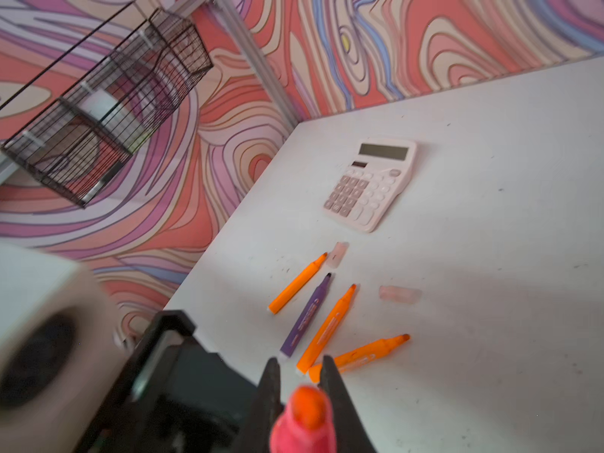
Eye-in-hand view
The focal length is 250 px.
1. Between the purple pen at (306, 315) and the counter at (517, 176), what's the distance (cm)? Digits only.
30
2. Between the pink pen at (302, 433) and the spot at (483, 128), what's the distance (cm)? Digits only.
45
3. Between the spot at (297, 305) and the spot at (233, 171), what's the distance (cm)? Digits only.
48
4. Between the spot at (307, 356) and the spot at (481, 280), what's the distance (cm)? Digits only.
20
